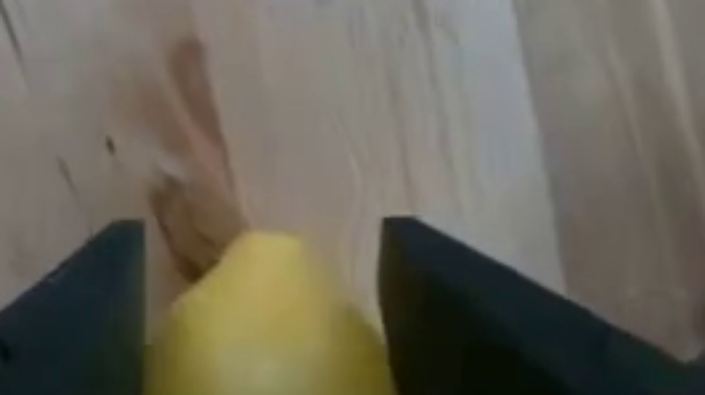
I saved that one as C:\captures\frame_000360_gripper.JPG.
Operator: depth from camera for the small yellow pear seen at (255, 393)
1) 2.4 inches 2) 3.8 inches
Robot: 2) 3.8 inches
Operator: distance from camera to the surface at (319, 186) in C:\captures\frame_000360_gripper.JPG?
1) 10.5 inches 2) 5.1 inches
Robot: 2) 5.1 inches
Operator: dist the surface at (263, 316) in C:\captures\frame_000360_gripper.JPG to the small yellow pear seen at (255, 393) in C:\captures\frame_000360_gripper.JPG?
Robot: 0.4 inches
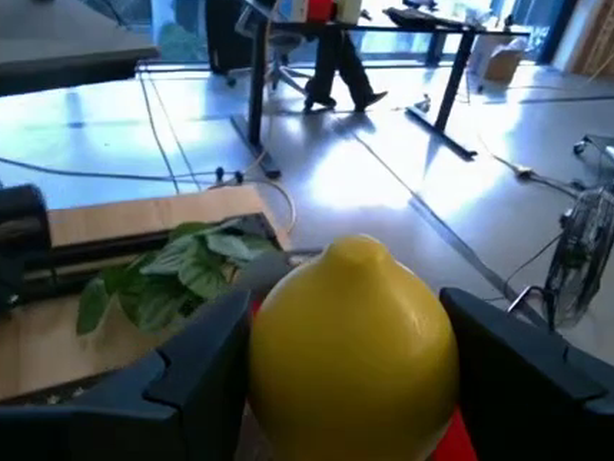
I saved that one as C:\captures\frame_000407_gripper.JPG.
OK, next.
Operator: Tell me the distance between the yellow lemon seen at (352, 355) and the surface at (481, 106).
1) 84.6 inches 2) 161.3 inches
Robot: 2) 161.3 inches
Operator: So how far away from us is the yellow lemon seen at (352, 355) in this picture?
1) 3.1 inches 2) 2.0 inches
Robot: 1) 3.1 inches
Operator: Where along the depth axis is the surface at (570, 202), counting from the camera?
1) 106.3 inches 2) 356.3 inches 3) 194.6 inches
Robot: 1) 106.3 inches
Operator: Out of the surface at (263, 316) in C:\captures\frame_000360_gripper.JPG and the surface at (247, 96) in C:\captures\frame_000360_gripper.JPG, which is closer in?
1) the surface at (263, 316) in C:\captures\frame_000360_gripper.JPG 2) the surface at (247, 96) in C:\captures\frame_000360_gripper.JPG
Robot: 1) the surface at (263, 316) in C:\captures\frame_000360_gripper.JPG
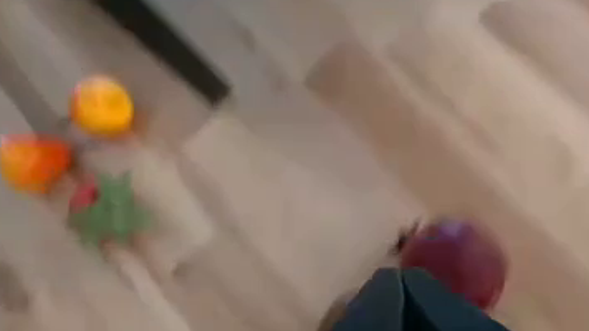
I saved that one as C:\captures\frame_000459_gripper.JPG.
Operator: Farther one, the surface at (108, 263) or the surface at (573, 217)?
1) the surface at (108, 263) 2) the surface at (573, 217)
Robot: 1) the surface at (108, 263)
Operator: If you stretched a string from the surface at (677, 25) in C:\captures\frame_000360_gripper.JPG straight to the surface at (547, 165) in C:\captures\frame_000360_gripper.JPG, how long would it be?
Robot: 1.0 inches
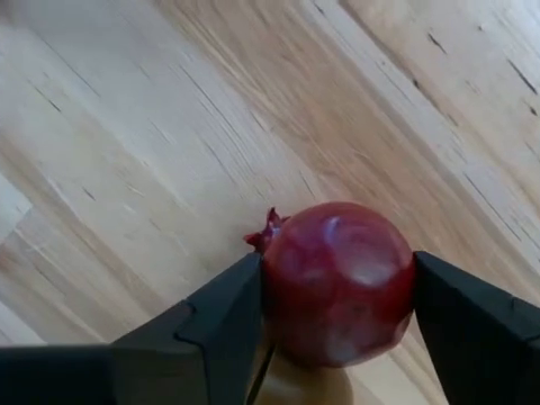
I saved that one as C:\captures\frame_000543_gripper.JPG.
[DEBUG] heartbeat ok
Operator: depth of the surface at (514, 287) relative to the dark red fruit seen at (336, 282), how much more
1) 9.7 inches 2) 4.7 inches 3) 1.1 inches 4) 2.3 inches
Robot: 3) 1.1 inches
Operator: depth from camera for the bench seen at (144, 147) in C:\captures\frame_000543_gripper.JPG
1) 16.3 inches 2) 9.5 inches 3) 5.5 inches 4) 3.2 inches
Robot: 3) 5.5 inches
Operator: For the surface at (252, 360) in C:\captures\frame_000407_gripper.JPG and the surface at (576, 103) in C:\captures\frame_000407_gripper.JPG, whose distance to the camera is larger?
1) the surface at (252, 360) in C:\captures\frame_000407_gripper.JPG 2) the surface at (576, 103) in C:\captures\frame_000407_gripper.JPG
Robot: 2) the surface at (576, 103) in C:\captures\frame_000407_gripper.JPG
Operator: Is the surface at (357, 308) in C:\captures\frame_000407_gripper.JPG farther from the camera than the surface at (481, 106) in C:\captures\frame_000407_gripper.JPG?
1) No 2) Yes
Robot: 1) No
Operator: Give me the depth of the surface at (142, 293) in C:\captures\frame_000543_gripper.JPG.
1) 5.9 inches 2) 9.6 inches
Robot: 1) 5.9 inches
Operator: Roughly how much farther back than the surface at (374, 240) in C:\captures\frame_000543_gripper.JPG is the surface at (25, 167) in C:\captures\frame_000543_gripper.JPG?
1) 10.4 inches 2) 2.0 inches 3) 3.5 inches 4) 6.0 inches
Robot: 2) 2.0 inches
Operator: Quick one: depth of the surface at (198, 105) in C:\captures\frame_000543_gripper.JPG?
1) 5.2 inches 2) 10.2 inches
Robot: 1) 5.2 inches
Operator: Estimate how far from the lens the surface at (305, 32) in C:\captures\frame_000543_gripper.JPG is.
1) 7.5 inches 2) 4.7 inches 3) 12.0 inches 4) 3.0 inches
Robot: 2) 4.7 inches
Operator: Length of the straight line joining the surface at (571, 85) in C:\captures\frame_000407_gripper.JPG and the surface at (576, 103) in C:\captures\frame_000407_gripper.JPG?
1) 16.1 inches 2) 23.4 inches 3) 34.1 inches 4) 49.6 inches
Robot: 2) 23.4 inches
